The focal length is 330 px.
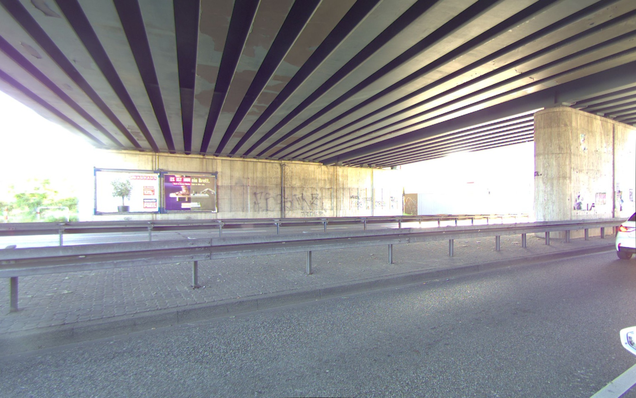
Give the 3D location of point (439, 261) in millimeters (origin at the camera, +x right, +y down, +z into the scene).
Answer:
(2538, 1238, 6965)

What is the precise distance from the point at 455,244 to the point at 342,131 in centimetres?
1043

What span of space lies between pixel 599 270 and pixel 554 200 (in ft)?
19.3

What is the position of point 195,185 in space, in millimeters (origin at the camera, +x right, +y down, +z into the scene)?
(-9228, -1085, 24021)

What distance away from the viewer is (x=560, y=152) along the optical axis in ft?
39.7

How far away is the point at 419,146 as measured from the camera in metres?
24.8

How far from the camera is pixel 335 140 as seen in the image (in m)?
20.9

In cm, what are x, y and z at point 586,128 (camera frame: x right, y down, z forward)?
(1056, -277, 1296)

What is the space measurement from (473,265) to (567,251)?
435 centimetres

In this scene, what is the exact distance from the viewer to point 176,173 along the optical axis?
2340 cm

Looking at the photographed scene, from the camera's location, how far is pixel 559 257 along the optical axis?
27.4 feet

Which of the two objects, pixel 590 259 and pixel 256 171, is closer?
pixel 590 259

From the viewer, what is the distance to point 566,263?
306 inches

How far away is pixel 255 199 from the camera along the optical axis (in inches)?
1042

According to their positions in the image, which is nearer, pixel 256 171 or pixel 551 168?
pixel 551 168

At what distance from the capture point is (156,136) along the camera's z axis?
1928cm

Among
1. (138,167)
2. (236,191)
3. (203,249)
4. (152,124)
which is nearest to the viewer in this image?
(203,249)

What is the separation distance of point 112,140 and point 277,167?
11.8 meters

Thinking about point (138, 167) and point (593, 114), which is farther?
point (138, 167)

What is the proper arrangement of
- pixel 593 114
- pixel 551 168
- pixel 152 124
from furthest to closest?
pixel 152 124 > pixel 593 114 > pixel 551 168

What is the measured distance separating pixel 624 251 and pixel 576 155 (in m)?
4.96

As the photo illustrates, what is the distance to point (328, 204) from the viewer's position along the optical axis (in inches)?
1179

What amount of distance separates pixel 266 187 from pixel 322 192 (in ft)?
17.7
